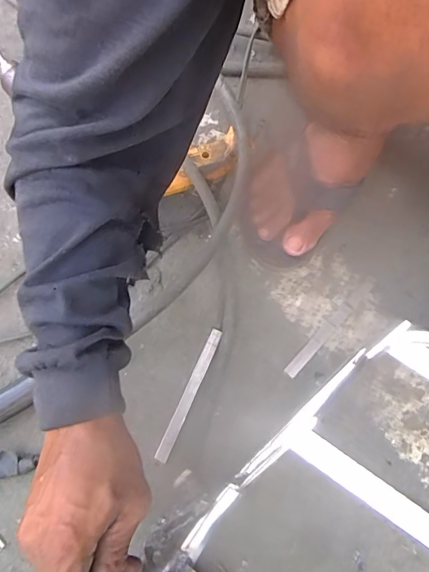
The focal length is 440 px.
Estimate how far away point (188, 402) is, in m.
0.455
